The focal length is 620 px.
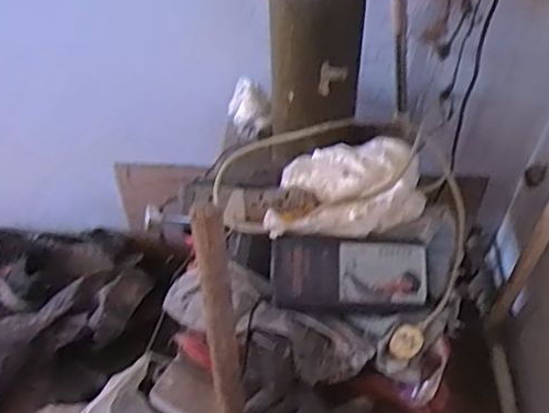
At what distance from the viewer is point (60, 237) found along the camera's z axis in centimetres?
161.7

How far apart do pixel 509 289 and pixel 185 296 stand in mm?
707

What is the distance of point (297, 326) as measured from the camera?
858 millimetres

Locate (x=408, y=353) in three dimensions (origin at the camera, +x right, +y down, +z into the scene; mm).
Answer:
(177, 195, 829)

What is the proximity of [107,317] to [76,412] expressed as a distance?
0.690 ft

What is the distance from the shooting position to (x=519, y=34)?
109.4 cm

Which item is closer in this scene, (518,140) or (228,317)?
(228,317)

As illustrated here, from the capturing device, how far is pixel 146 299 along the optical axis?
4.745 ft

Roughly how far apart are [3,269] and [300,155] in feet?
2.910

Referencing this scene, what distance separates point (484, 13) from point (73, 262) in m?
1.086

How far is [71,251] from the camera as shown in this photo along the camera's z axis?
156.1 centimetres

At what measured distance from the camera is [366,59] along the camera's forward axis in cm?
113.6

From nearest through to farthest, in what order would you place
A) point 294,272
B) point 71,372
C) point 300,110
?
point 294,272
point 300,110
point 71,372

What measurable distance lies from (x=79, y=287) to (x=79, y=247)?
144 millimetres

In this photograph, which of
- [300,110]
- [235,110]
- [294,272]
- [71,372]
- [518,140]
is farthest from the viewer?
[71,372]

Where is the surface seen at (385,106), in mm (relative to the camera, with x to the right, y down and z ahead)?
(209, -188, 1164)

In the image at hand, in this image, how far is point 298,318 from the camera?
86.1 cm

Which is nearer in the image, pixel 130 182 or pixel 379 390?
pixel 379 390

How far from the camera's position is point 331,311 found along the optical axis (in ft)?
2.742

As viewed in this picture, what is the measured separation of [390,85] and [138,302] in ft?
2.510

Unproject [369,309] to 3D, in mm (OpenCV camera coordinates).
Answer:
(130, 140, 849)

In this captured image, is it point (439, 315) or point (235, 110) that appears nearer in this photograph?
point (439, 315)

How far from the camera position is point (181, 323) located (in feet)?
3.115
